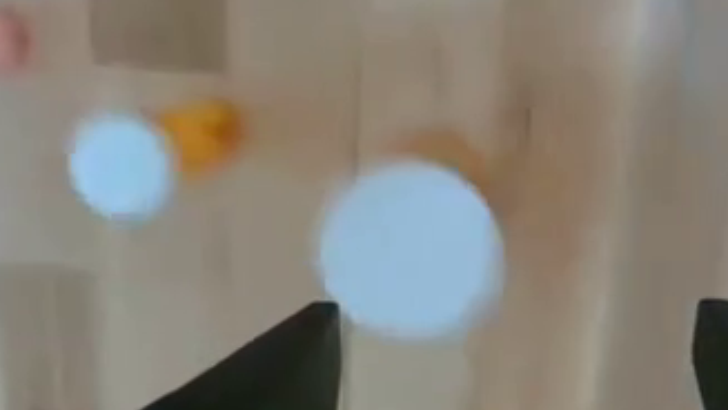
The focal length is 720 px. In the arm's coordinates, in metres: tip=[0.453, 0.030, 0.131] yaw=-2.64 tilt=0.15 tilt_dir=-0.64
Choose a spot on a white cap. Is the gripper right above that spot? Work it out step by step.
White cap: pixel (410, 241)
Where the gripper would land: (496, 217)
Gap right in the picture ≈ -0.021 m
Gap up in the picture ≈ -0.007 m
Picture right, in the arm's axes = (cos(yaw), sin(yaw)) = (cos(-2.64), sin(-2.64)) = (-0.877, -0.481)
Picture up, in the arm's axes = (-sin(yaw), cos(yaw)) = (0.481, -0.877)
Move = gap right × picture right + gap up × picture up = -0.021 × (-0.877, -0.481) + (-0.007) × (0.481, -0.877) = (0.015, 0.016) m
New position = tip + move = (0.453, 0.030) + (0.015, 0.016) = (0.468, 0.046) m
Distance to move = √(0.015² + 0.016²) = 0.022 m
Lined up (within 0.02 m)? 0.022 ≥ 0.02, so no
